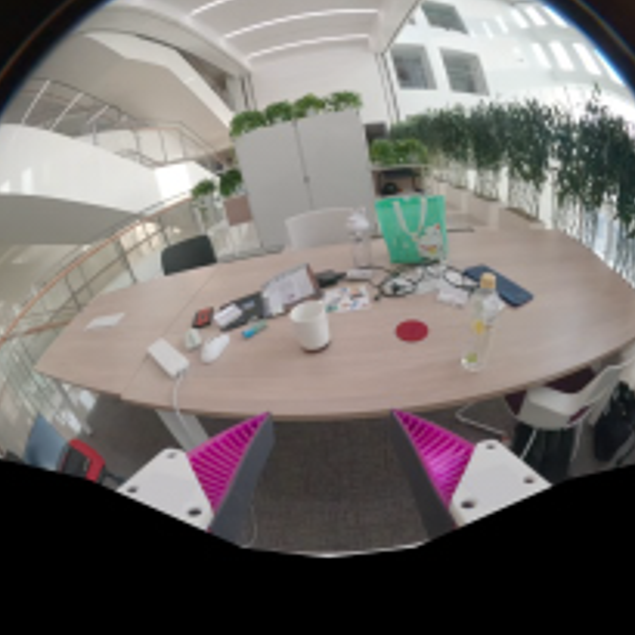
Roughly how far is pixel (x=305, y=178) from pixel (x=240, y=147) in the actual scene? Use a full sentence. Pixel (x=305, y=178) and pixel (x=240, y=147) are 3.1 feet apart.
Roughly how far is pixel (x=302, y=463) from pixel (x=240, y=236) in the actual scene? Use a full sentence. Pixel (x=302, y=463) and pixel (x=240, y=236) are 11.4 feet apart.
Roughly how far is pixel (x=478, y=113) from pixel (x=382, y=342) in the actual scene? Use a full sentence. Pixel (x=478, y=113) and pixel (x=382, y=342) are 13.1 feet apart.
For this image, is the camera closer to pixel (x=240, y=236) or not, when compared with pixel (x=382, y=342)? Nope.
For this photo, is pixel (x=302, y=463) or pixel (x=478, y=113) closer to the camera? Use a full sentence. The nearer to the camera, of pixel (x=302, y=463) and pixel (x=478, y=113), is pixel (x=302, y=463).
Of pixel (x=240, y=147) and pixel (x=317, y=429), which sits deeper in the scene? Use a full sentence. Out of pixel (x=240, y=147) and pixel (x=317, y=429), the one further from the camera is pixel (x=240, y=147).
